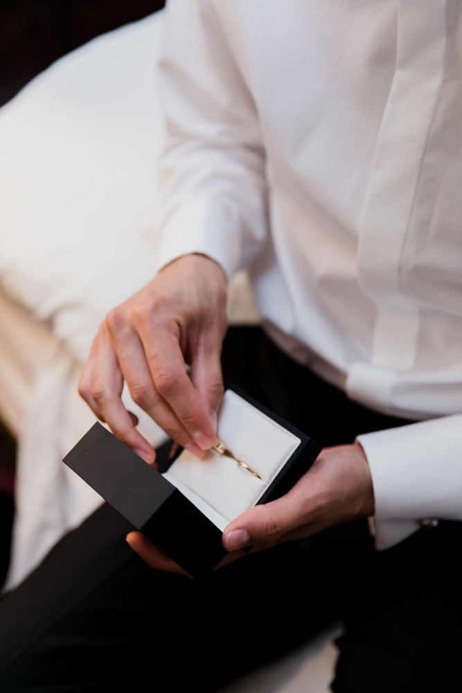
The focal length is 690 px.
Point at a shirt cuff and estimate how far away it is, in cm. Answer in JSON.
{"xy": [201, 235], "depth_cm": 54.9}
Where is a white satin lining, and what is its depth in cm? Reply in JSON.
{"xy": [224, 472], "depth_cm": 44.1}
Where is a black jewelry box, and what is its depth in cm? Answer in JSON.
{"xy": [198, 483], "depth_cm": 44.4}
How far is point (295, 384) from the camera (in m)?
0.60
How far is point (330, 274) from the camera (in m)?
0.53
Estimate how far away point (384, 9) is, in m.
0.42
